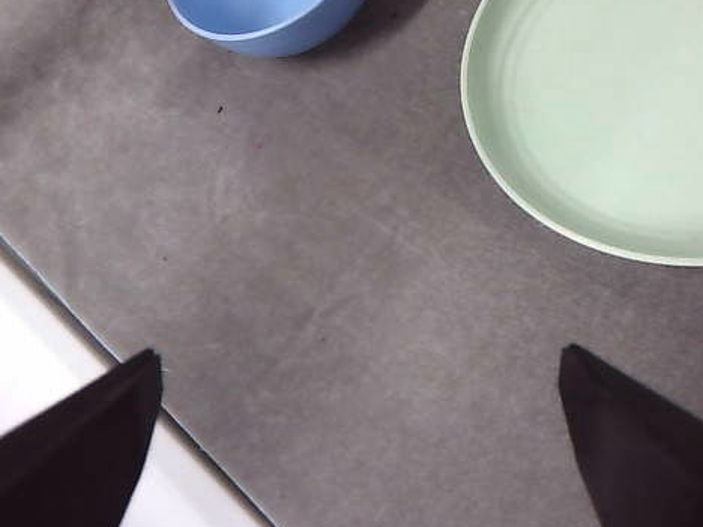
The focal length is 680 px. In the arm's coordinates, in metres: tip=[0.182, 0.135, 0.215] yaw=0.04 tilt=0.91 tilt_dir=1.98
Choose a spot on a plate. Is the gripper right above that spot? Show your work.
Plate: at (657, 59)
Where the gripper would land: (553, 466)
Error right in the picture: about 0.071 m
Error up in the picture: about 0.183 m
Picture right, in the arm's axes = (cos(yaw), sin(yaw)) = (cos(0.04), sin(0.04)) = (0.999, 0.040)
Picture up, in the arm's axes = (-sin(yaw), cos(yaw)) = (-0.040, 0.999)
Move = error right * picture right + error up * picture up = 0.071 * (0.999, 0.040) + 0.183 * (-0.040, 0.999) = (0.064, 0.186) m
Target = tip + move = (0.182, 0.135) + (0.064, 0.186) = (0.246, 0.321) m
Distance to move = sqrt(0.064^2 + 0.186^2) = 0.197 m
Lined up (within 0.02 m)? 0.197 >= 0.02, so no
